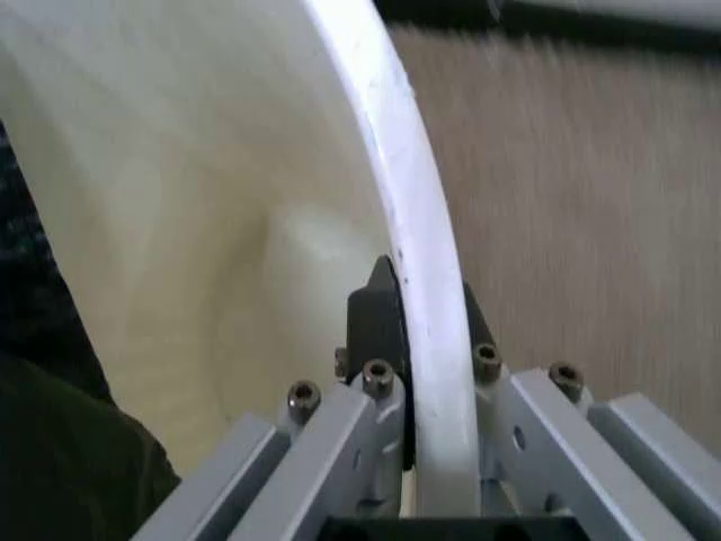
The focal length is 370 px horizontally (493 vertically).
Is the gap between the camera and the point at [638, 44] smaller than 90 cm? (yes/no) yes
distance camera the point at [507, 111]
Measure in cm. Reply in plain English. Seen from the camera, the point at [507, 111] lies at a depth of 42 cm.
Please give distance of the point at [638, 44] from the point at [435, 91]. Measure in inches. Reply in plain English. From the point at [638, 44] to the point at [435, 91] it is 9 in.
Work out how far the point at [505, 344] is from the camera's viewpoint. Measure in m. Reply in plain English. The distance from the camera to the point at [505, 344] is 0.39 m.
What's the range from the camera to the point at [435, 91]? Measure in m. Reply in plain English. Looking through the camera, the point at [435, 91] is about 0.43 m away.
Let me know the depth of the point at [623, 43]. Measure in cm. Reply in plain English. The point at [623, 43] appears at a camera distance of 39 cm.
